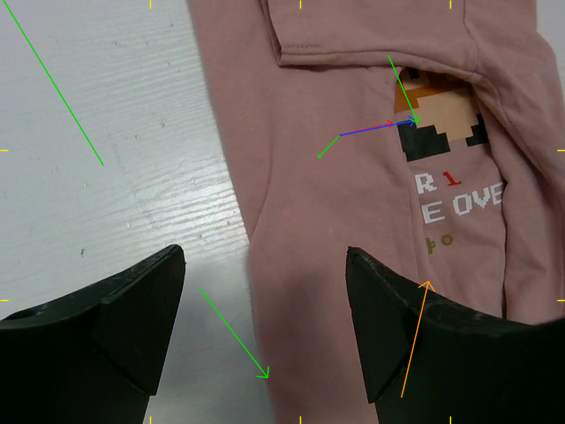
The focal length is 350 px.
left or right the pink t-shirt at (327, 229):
Right.
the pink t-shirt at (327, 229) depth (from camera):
0.214 m.
